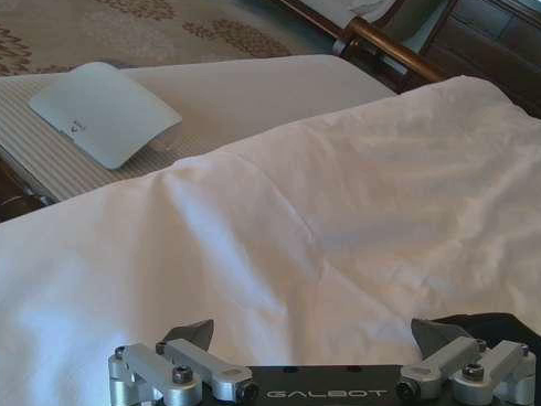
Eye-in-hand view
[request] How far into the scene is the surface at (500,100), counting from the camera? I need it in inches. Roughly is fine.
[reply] 54 in
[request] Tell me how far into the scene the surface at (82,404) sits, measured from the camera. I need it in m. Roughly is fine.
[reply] 0.23 m
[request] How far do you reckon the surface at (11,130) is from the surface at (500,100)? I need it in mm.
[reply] 1338 mm
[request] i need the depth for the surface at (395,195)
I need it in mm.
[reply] 566 mm
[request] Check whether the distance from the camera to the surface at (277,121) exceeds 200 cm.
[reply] no
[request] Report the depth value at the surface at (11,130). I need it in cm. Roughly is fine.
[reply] 66 cm
